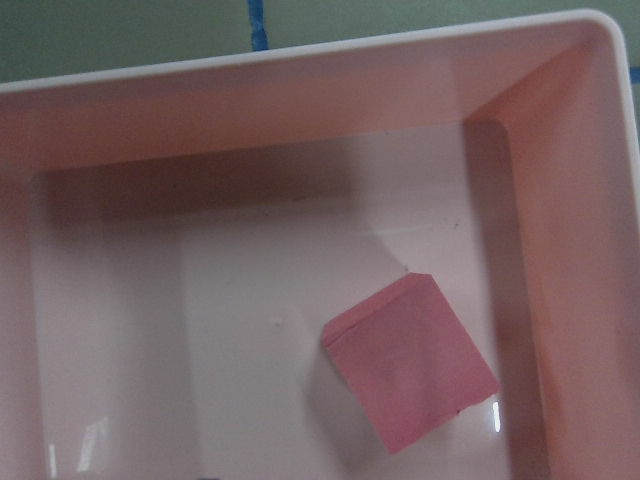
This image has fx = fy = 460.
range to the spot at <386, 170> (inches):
11.1
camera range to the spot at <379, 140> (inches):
11.2
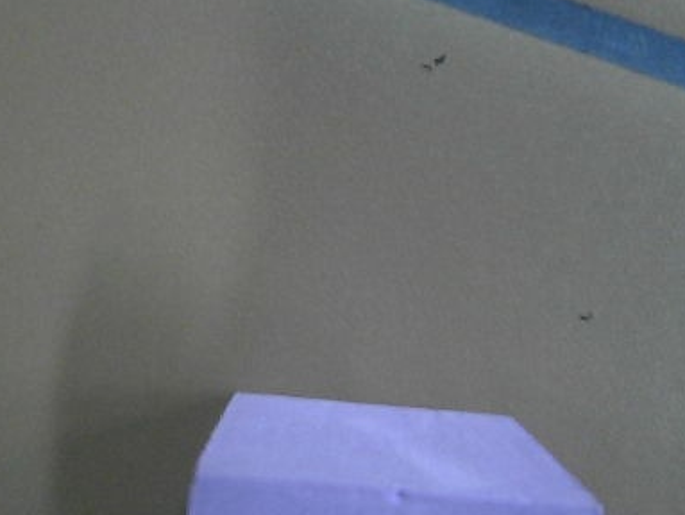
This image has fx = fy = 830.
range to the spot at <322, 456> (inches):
5.2
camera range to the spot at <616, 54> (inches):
7.1
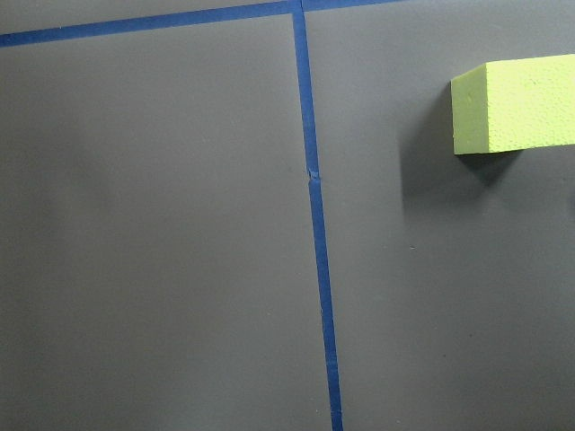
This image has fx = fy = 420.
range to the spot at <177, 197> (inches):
13.6
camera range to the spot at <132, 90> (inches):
13.2
